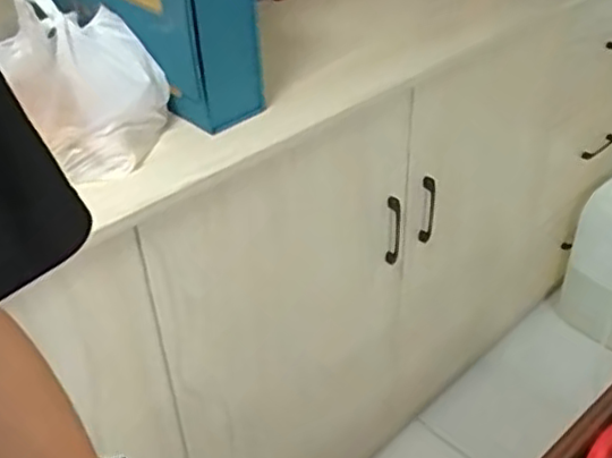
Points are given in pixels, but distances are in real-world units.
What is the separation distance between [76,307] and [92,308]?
0.068ft

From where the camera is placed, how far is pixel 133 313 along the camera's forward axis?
84.3cm

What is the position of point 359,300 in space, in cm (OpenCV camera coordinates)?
(8.3, 11.0, 111.6)

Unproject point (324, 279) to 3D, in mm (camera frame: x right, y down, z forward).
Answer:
(27, 70, 1021)

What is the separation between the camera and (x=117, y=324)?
0.834 metres

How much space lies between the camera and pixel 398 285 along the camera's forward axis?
3.947 ft

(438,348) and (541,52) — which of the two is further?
(438,348)

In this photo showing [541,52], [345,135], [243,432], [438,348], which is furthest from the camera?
[438,348]

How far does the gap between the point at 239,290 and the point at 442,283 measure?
19.05 inches

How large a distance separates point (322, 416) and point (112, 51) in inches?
26.80

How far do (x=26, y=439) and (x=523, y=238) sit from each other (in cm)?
111.5

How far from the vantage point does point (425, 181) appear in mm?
1079

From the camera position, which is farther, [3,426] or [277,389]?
[277,389]

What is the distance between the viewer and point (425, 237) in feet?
3.794

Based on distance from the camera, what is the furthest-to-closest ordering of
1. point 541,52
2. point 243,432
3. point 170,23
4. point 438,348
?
point 438,348
point 541,52
point 243,432
point 170,23

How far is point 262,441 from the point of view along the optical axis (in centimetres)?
110.1

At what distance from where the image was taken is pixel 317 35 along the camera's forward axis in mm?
1089

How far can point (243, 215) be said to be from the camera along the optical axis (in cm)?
86.9

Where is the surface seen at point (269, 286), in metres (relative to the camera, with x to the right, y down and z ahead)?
(-0.046, 0.074, 0.951)

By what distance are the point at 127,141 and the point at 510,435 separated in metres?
1.039

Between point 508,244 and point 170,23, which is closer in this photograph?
point 170,23

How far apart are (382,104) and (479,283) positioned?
0.550 meters

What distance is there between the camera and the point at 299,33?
110.2 cm
